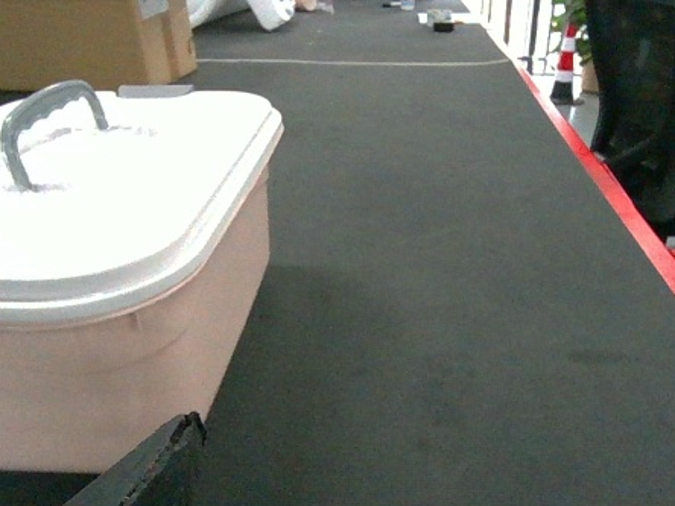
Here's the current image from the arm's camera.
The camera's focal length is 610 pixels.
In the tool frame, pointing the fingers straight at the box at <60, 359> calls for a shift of 16.9 centimeters left and 10.2 centimeters down.
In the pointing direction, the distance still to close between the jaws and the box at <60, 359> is 15.7 centimeters.
